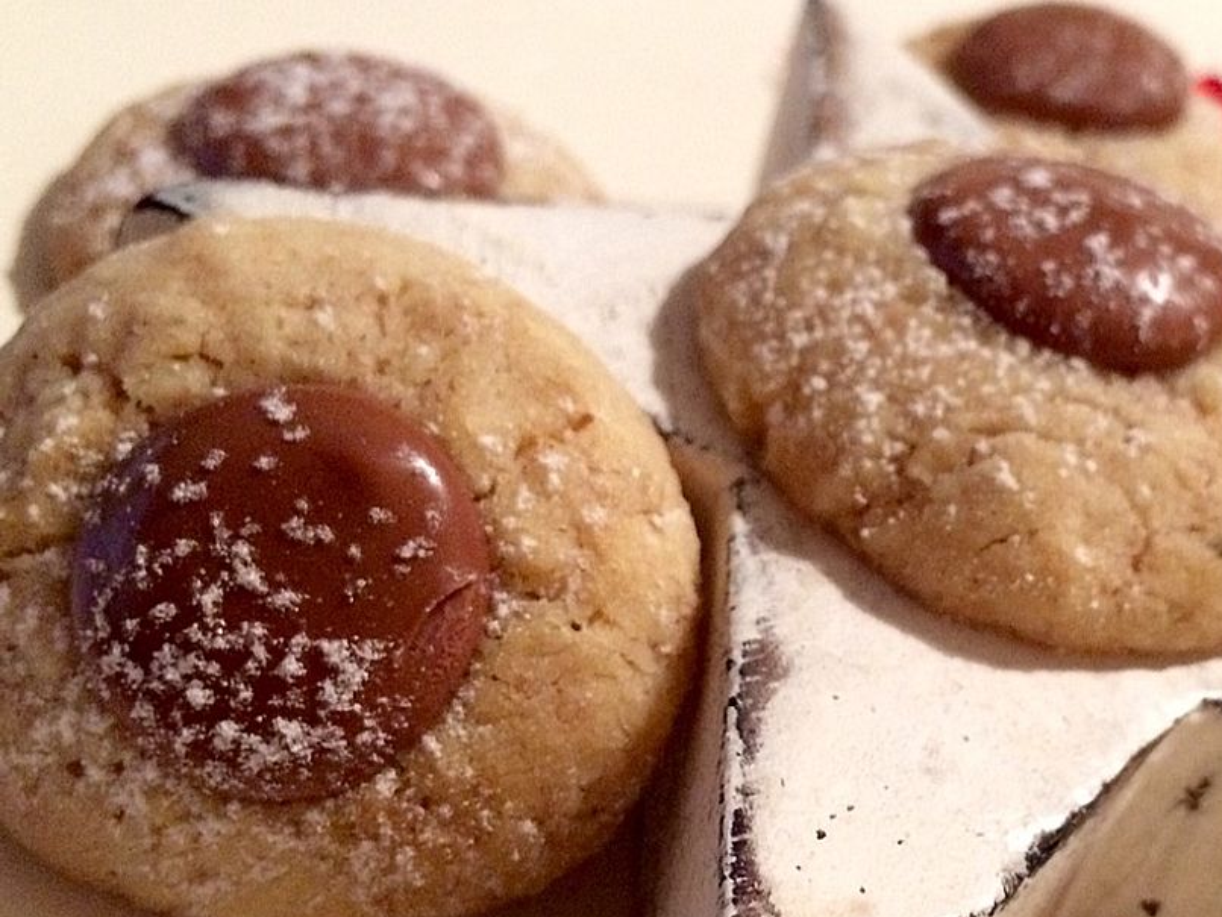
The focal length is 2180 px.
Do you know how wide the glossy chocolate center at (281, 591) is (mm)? 24 mm.
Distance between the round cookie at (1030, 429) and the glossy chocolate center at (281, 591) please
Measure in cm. 5 cm.
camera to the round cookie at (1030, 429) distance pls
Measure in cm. 14 cm.
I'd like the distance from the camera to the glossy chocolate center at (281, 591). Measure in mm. 125 mm.
